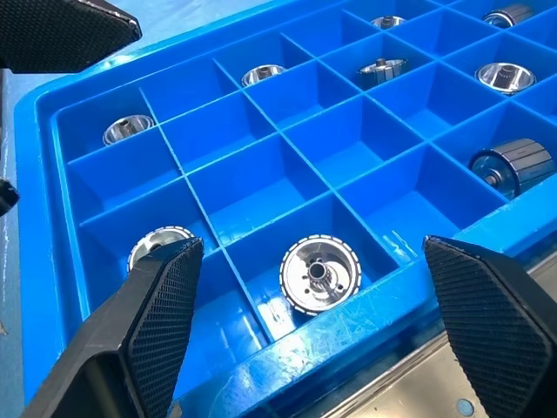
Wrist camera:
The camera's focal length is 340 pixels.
Relative to the camera, the point at (20,159) sits at a depth of 6.9 inches.
Of the point at (124,189) and the point at (263,272), the one in front from the camera's view is the point at (263,272).
Between the point at (100,160) and the point at (20,159), the distance is 1.5 inches.
